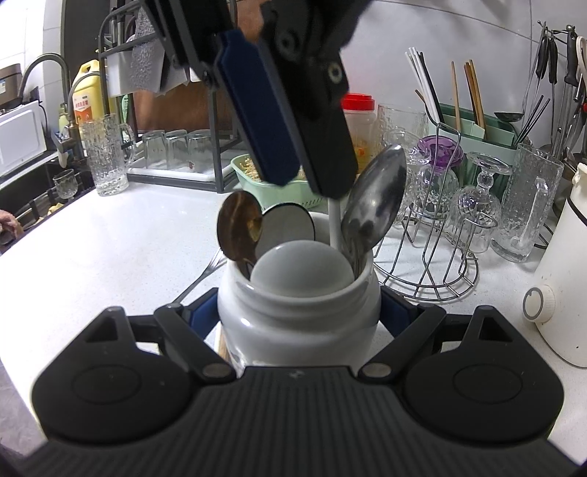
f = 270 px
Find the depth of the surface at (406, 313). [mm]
92 mm
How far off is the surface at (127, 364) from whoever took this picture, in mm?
48 mm
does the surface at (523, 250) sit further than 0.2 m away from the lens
yes
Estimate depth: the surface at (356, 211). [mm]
108 mm
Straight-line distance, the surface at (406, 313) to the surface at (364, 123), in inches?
14.7 in
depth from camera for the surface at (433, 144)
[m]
0.278 m
